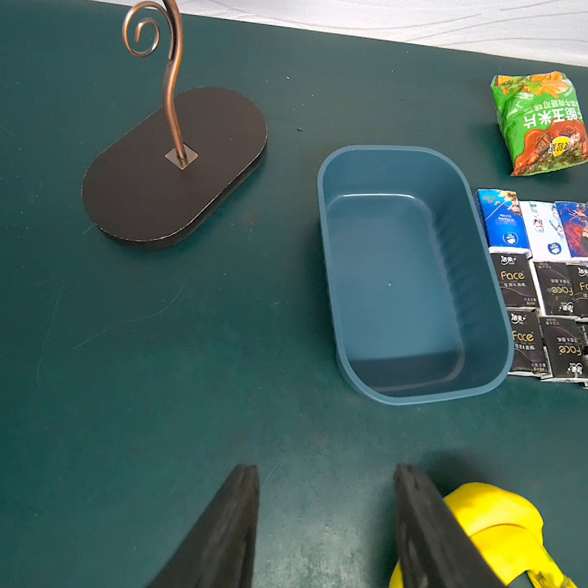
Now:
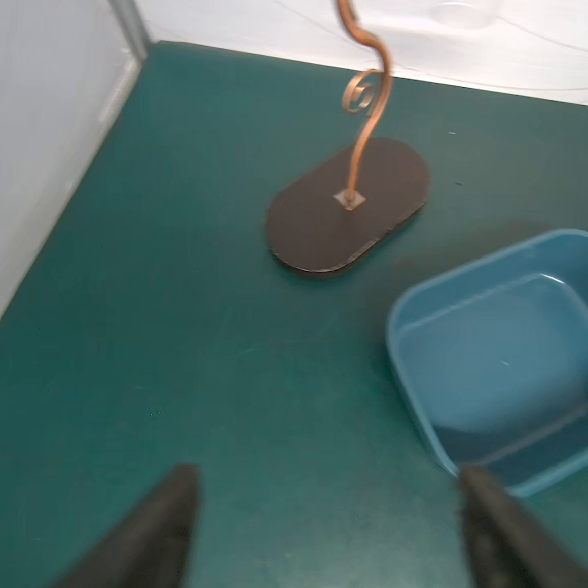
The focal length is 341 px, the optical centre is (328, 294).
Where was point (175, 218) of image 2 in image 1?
out of view
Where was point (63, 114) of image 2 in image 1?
out of view
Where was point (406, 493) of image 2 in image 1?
[276, 436]
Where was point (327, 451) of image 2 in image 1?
[192, 421]
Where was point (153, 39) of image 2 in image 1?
out of view
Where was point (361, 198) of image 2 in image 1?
[193, 155]
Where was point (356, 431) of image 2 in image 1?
[220, 393]
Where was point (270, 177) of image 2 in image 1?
[86, 142]
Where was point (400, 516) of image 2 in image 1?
[273, 458]
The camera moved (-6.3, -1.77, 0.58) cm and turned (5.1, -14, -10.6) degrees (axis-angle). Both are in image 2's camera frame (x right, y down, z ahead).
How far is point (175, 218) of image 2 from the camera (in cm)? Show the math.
Same point in image 1: out of view, so can't triangulate
Depth ≈ 40.0 cm
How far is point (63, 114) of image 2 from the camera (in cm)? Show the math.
Same point in image 1: out of view, so can't triangulate
Depth ≈ 43.2 cm
